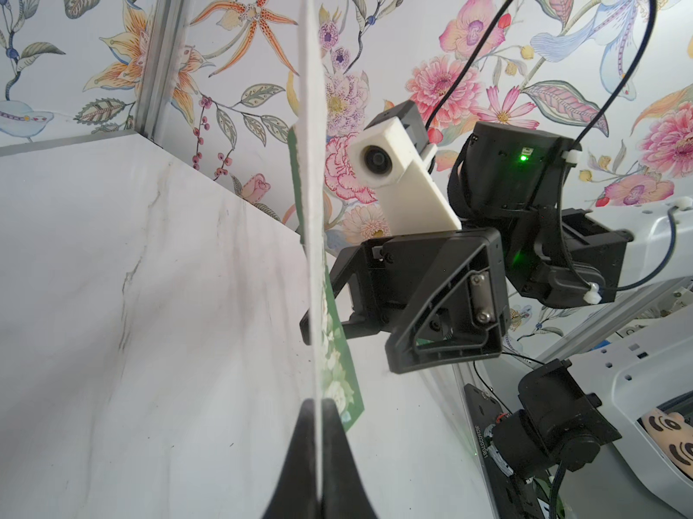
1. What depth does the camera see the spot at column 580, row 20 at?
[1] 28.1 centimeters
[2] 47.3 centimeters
[2] 47.3 centimeters
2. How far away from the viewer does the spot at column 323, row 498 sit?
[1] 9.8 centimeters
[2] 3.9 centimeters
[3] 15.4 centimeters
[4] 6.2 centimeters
[4] 6.2 centimeters
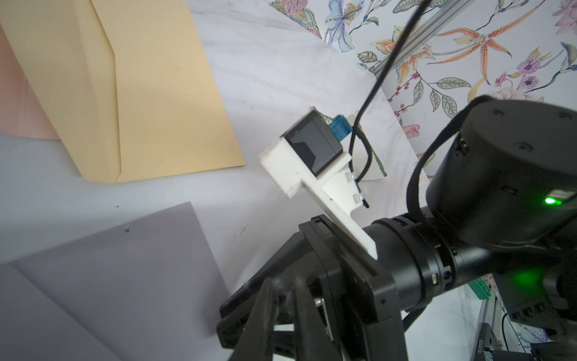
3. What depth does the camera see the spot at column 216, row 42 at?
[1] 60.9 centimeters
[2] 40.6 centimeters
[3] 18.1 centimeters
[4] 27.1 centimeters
[4] 27.1 centimeters
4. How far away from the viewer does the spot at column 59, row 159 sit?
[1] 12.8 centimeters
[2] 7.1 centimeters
[1] 12.8 centimeters
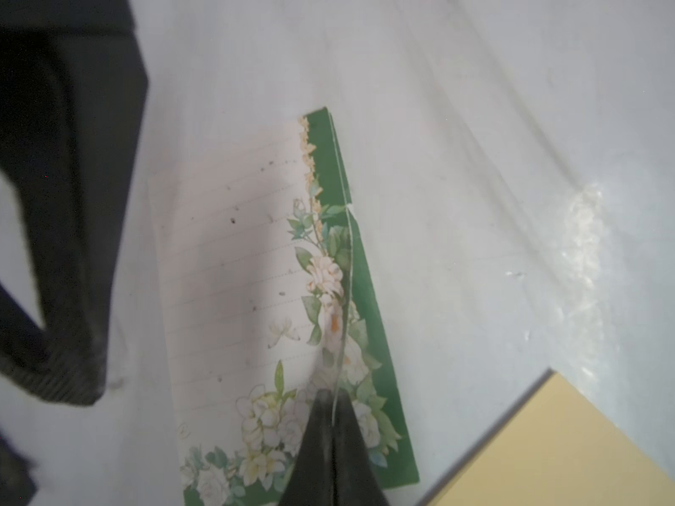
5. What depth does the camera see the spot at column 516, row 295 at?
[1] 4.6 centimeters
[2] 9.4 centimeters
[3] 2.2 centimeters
[2] 9.4 centimeters
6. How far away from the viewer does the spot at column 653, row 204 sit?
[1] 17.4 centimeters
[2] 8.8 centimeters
[2] 8.8 centimeters
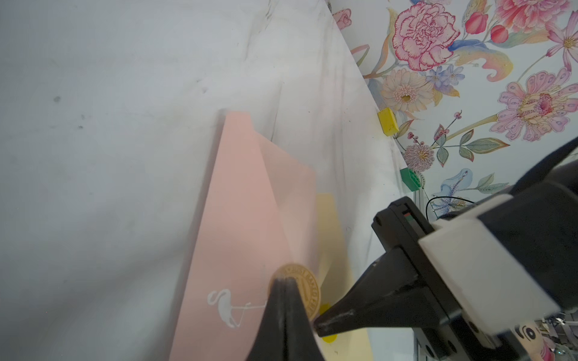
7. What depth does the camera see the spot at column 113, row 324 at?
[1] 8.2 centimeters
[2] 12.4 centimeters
[1] 8.2 centimeters
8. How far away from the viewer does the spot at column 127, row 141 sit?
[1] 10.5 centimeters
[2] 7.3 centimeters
[1] 10.5 centimeters
